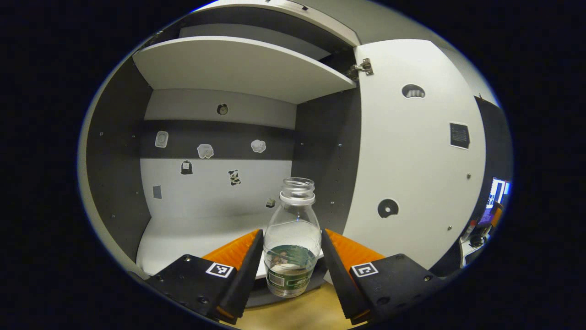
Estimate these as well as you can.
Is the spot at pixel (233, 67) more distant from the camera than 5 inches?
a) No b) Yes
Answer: b) Yes
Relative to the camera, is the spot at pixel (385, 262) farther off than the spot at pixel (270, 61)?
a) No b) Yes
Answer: a) No
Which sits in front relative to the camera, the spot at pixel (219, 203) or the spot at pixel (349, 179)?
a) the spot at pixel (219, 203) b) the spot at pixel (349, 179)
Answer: b) the spot at pixel (349, 179)
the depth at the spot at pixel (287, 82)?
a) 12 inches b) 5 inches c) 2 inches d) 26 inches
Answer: a) 12 inches
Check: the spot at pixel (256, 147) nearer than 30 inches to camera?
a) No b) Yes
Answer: b) Yes
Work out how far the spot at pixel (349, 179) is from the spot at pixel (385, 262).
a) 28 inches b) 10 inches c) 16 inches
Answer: b) 10 inches
